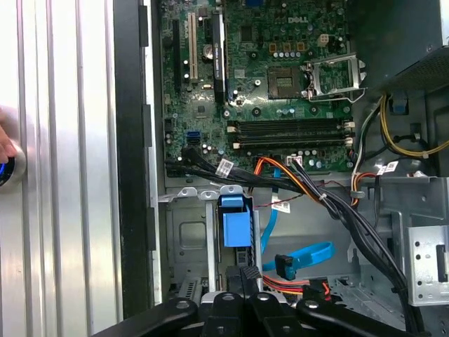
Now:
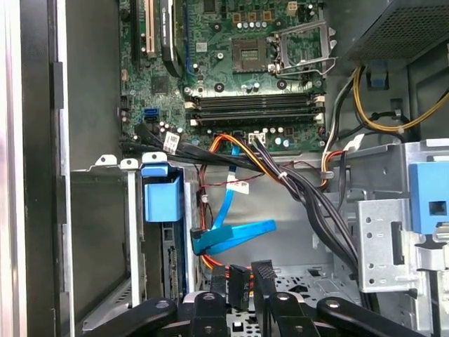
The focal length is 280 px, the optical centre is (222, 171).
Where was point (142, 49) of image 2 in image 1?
[185, 75]
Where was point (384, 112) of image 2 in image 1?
[405, 135]
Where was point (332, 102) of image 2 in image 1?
[359, 126]
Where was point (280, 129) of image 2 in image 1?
[313, 152]
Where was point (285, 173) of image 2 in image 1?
[325, 195]
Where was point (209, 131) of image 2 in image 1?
[249, 153]
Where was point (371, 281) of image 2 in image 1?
[420, 296]
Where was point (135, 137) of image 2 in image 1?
[180, 158]
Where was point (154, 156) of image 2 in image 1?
[231, 189]
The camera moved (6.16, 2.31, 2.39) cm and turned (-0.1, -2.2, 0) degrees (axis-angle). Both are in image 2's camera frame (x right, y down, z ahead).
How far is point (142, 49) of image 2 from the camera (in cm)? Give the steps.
In image 1: (185, 75)
Lens distortion: small
Corrected for the turn = (185, 75) rotated by (0.1, 2.2, 0) degrees = (196, 75)
Disparity in x = 196 - 142 = 54 px
Pixels from centre = 196 - 222 = -26 px
Depth = (focal length × move right - pixels from centre × move ahead) / disparity = (280 × 6.16 - (-26) × 2.39) / 54 = (1724.8 - (-62.14)) / 54 = 1786.94 / 54 = 33.1 cm
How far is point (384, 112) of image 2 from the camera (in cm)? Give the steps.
In image 1: (405, 135)
Lens distortion: small
Corrected for the turn = (405, 135) rotated by (0.1, 2.2, 0) degrees = (421, 134)
Disparity in x = 421 - 384 = 37 px
Pixels from centre = 421 - 222 = 199 px
Depth = (focal length × move right - pixels from centre × move ahead) / disparity = (280 × 6.16 - 199 × 2.39) / 37 = (1724.8 - 475.61) / 37 = 1249.19 / 37 = 33.8 cm
